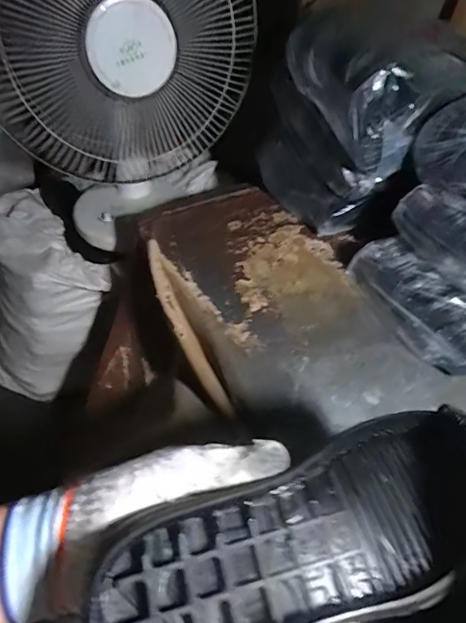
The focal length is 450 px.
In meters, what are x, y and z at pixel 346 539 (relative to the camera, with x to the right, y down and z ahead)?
(0.065, 0.131, 0.260)

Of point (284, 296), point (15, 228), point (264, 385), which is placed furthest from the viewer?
point (15, 228)

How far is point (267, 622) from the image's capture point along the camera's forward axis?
236 mm

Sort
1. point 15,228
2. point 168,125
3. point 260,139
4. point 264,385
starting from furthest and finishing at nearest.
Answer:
1. point 260,139
2. point 15,228
3. point 168,125
4. point 264,385

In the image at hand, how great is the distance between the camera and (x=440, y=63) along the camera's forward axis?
566mm

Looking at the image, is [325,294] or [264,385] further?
[325,294]

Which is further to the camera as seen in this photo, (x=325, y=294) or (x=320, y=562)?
(x=325, y=294)

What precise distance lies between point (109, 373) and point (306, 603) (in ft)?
1.981

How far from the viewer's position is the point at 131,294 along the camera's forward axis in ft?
2.788

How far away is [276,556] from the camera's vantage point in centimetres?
24.9

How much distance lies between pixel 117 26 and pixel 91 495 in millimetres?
560

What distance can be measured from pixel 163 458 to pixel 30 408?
101.5 cm

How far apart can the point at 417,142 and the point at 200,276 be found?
13.10 inches

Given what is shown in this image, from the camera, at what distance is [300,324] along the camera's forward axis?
605 millimetres

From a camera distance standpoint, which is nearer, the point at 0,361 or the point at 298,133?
the point at 298,133

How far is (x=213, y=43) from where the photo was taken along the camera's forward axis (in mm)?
651

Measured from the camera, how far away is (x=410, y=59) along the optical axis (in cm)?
55.9

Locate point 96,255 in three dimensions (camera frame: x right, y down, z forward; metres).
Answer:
(-0.266, -0.109, 0.866)

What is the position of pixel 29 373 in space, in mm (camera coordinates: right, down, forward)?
(-471, 142, 1034)

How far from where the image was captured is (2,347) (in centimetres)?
104.7

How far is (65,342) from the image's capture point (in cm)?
94.1

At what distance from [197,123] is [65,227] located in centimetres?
37.3

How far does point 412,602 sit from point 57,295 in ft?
2.486
